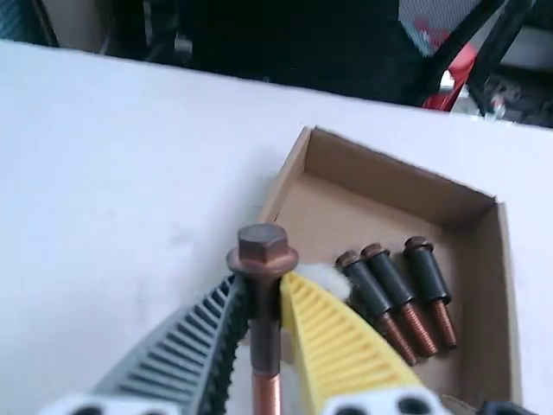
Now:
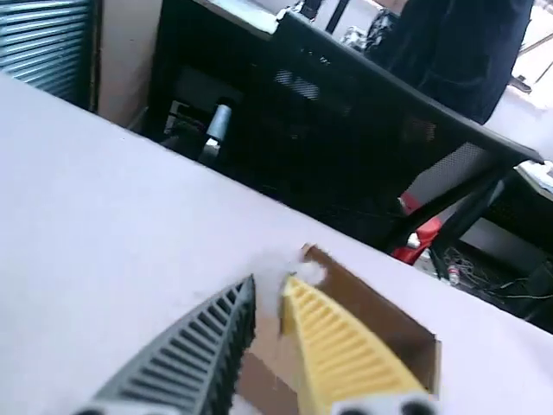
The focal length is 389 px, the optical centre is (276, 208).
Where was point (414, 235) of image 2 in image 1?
[446, 74]
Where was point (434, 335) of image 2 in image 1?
[494, 198]
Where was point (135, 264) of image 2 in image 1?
[96, 216]
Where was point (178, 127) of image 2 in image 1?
[158, 31]
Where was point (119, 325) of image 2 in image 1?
[90, 299]
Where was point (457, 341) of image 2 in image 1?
[522, 189]
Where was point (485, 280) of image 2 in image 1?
[534, 101]
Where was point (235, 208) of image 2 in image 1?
[212, 109]
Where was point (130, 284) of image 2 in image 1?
[95, 243]
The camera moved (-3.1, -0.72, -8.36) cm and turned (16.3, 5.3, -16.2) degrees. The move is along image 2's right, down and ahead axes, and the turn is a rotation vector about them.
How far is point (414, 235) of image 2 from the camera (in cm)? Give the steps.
In image 1: (446, 74)
Lens distortion: small
Corrected for the turn = (446, 74) rotated by (-16.3, -5.3, 16.2) degrees = (413, 234)
Shift in x = 413 − 414 = -1 px, too small to triangulate
Estimated depth ≈ 88.6 cm
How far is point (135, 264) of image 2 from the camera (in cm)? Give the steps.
In image 1: (96, 216)
Lens distortion: small
Corrected for the turn = (96, 216) rotated by (-16.3, -5.3, 16.2) degrees = (34, 271)
Shift in x = 34 − 135 = -101 px
Pixels from centre = 34 − 276 = -242 px
Depth = (focal length × move right − pixels from centre × move ahead) ÷ shift = (389 × (-3.1) − (-242) × (-8.36)) ÷ (-101) = (-1205.9 − 2023.12) ÷ (-101) = -3229.02 ÷ (-101) = 32.0 cm
